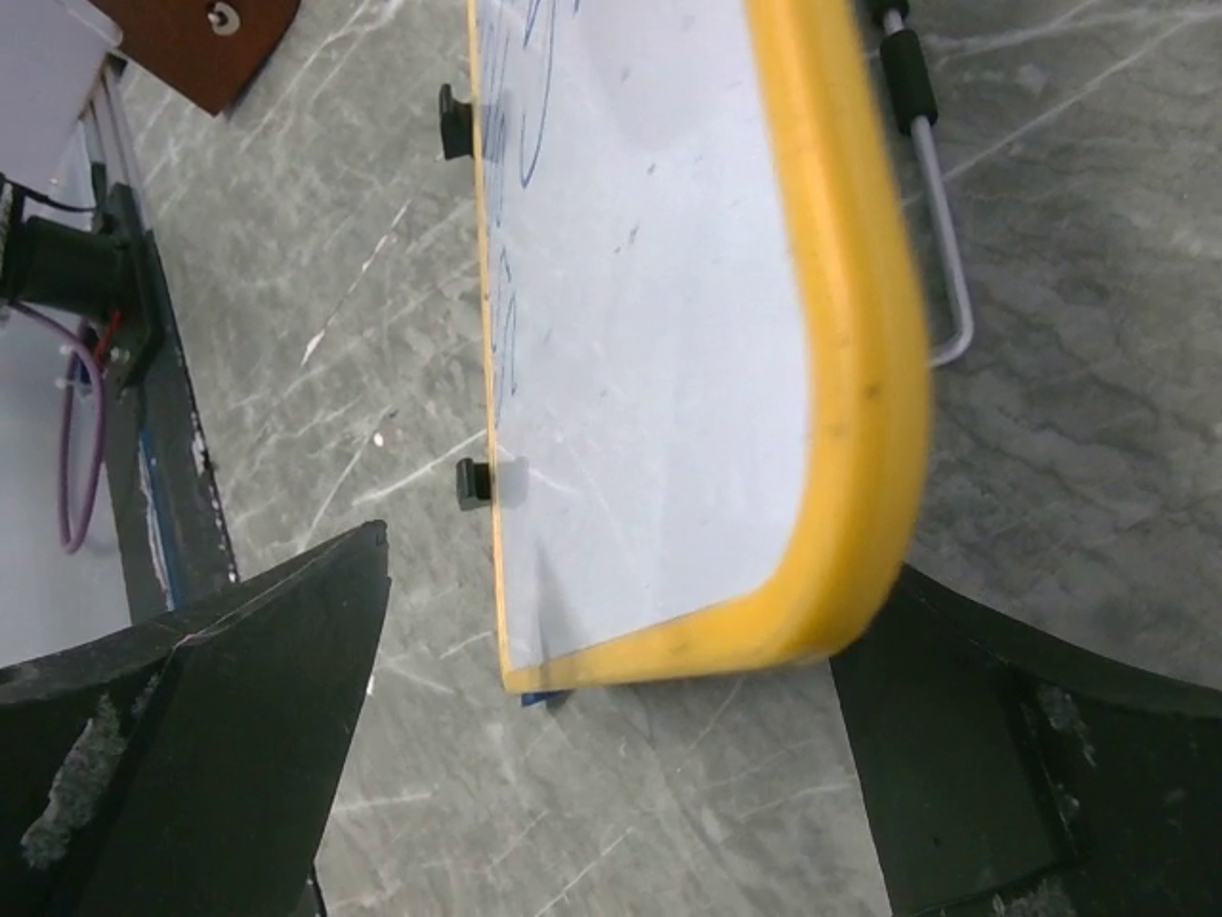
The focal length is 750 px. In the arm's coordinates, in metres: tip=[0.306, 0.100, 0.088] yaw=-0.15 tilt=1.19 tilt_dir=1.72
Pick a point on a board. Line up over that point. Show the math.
Board: pixel (707, 373)
Going straight down, the gripper lands at: (598, 547)
Error right in the picture ≈ 0.063 m
Error up in the picture ≈ 0.006 m
Picture right, in the arm's axes = (cos(yaw), sin(yaw)) = (cos(-0.15), sin(-0.15)) = (0.989, -0.149)
Picture up, in the arm's axes = (-sin(yaw), cos(yaw)) = (0.149, 0.989)
Move = error right × picture right + error up × picture up = 0.063 × (0.989, -0.149) + 0.006 × (0.149, 0.989) = (0.063, -0.003) m
Target = tip + move = (0.306, 0.100) + (0.063, -0.003) = (0.369, 0.097) m
Distance to move = √(0.063² + (-0.003)²) = 0.063 m
Lined up before moving (within 0.02 m)? 0.063 ≥ 0.02, so no
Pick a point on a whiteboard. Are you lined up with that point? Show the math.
Whiteboard: pixel (652, 409)
Going straight down, the gripper lands at: (598, 547)
Error right in the picture ≈ 0.049 m
Error up in the picture ≈ 0.008 m
Picture right, in the arm's axes = (cos(yaw), sin(yaw)) = (cos(-0.15), sin(-0.15)) = (0.989, -0.149)
Picture up, in the arm's axes = (-sin(yaw), cos(yaw)) = (0.149, 0.989)
Move = error right × picture right + error up × picture up = 0.049 × (0.989, -0.149) + 0.008 × (0.149, 0.989) = (0.050, 0.001) m
Target = tip + move = (0.306, 0.100) + (0.050, 0.001) = (0.356, 0.101) m
Distance to move = √(0.050² + 0.001²) = 0.050 m
Lined up (within 0.02 m)? 0.050 ≥ 0.02, so no
